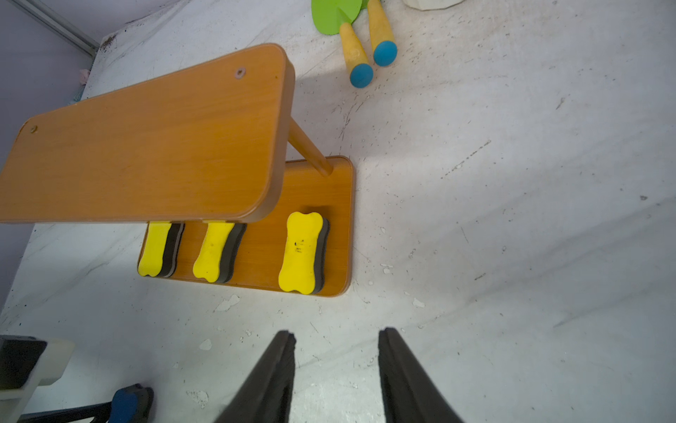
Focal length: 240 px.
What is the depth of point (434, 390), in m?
0.064
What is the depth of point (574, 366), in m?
0.165
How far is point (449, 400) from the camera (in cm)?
18.3
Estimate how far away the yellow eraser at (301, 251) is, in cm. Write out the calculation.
Physical size ≈ 3.8 cm
Opposite edges: (284, 249), (324, 255)
Size in pixels = sqrt((324 - 284)^2 + (255 - 249)^2) = 40 px
Distance from the camera = focal length * physical size / size in pixels = 240 * 3.8 / 40 = 22.8 cm
